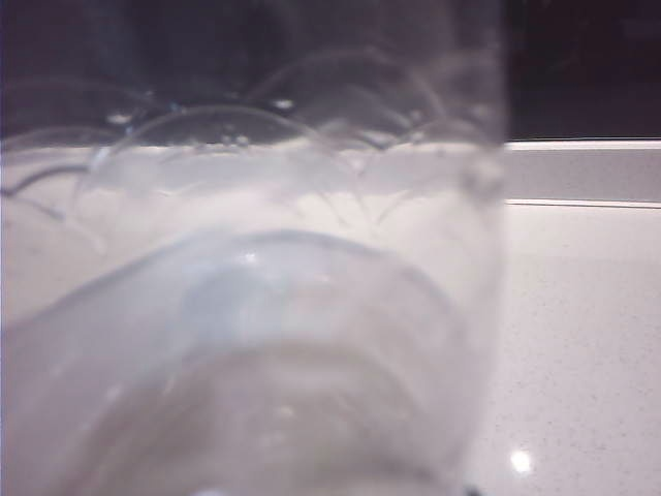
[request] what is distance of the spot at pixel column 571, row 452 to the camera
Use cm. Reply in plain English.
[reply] The range from the camera to the spot at pixel column 571, row 452 is 19.1 centimetres.
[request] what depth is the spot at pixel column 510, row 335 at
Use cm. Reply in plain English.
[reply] The range from the camera to the spot at pixel column 510, row 335 is 26.7 centimetres.
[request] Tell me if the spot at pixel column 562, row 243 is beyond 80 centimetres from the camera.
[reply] No
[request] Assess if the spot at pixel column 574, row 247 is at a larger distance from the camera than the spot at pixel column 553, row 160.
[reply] No
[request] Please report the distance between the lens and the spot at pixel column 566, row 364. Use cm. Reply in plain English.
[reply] From the look of it, the spot at pixel column 566, row 364 is 24.1 centimetres from the camera.
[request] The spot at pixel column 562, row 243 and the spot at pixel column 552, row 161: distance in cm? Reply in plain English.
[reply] A straight line from the spot at pixel column 562, row 243 to the spot at pixel column 552, row 161 would be 9.7 centimetres long.
